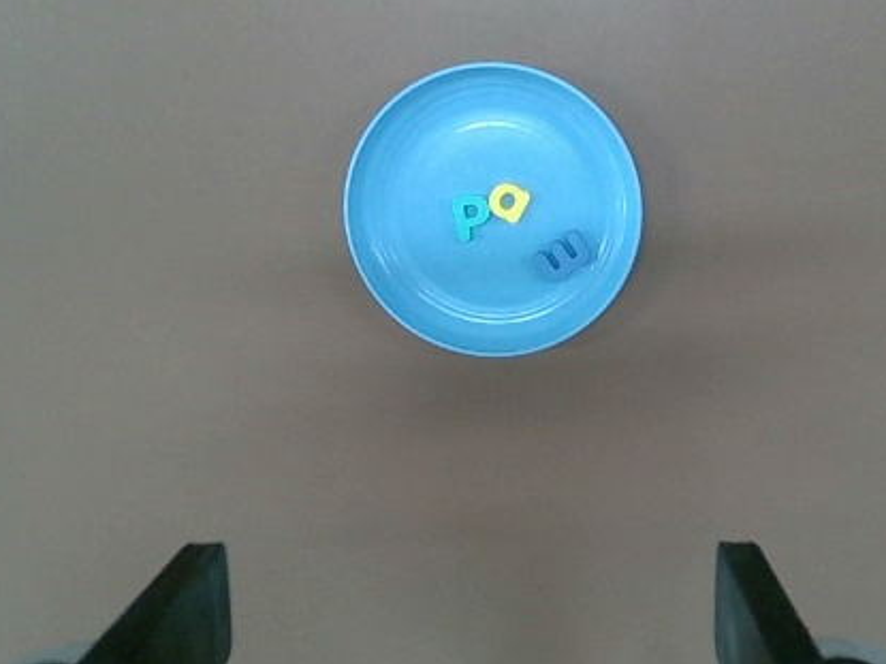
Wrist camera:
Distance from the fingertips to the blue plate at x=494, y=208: 40.8 centimetres.
